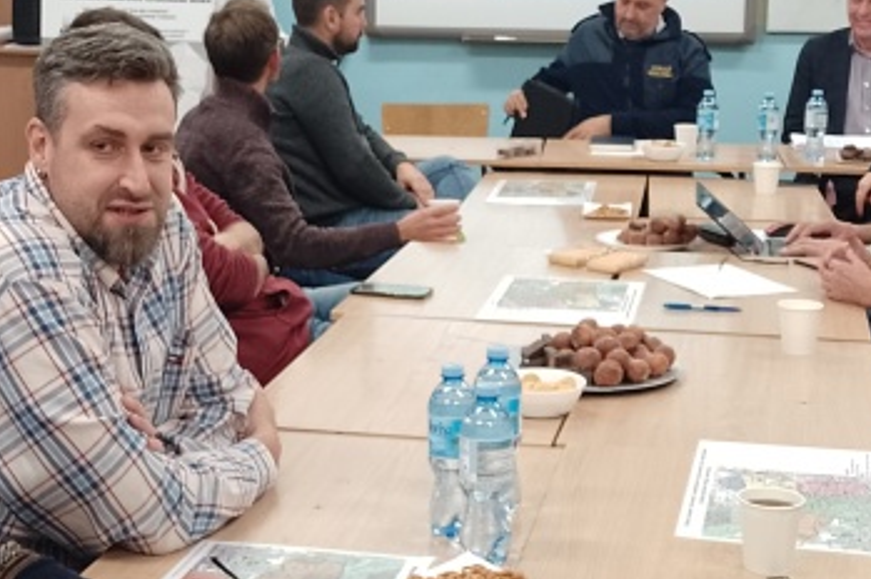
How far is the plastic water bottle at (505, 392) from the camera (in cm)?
291.6
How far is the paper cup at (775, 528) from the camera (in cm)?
248.2
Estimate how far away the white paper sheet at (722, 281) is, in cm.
457.4
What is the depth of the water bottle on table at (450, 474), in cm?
270.5
